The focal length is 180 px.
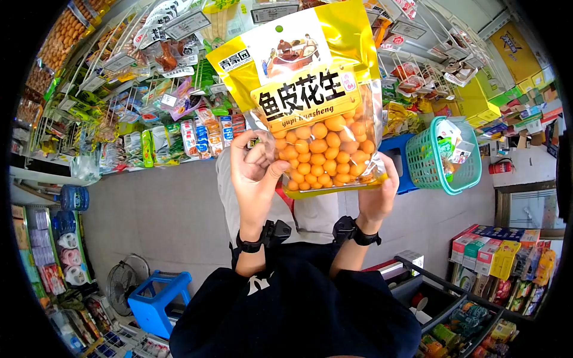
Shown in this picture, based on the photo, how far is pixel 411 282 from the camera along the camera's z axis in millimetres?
806

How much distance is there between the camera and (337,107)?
169 millimetres

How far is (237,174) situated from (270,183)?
44 mm

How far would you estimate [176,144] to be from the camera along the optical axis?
844 mm

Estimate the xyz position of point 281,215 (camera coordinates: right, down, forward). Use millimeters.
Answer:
(-30, 126, 591)

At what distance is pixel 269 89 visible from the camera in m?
0.169

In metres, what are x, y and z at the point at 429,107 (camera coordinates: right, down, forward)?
(0.817, -0.410, 0.799)

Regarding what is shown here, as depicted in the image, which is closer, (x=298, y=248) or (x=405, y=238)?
(x=298, y=248)

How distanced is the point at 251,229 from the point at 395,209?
123.6cm

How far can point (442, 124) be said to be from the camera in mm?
546

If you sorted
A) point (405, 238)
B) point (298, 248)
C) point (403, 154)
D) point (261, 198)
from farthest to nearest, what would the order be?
point (405, 238) → point (403, 154) → point (298, 248) → point (261, 198)

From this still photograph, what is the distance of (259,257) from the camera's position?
35.8cm

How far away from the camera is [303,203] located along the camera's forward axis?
59.5cm

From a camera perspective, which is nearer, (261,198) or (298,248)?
(261,198)

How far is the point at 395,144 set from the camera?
84.1cm

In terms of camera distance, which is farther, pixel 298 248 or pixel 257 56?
pixel 298 248

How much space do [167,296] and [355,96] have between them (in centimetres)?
118.5

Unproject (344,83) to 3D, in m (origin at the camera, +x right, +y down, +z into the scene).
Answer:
(0.052, -0.089, 0.156)

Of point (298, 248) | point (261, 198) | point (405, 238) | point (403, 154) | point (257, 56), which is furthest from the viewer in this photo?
point (405, 238)

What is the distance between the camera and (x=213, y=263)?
1078 millimetres

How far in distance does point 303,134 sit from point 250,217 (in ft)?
0.447

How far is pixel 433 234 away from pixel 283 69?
1.664 meters

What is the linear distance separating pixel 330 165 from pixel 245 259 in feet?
0.895
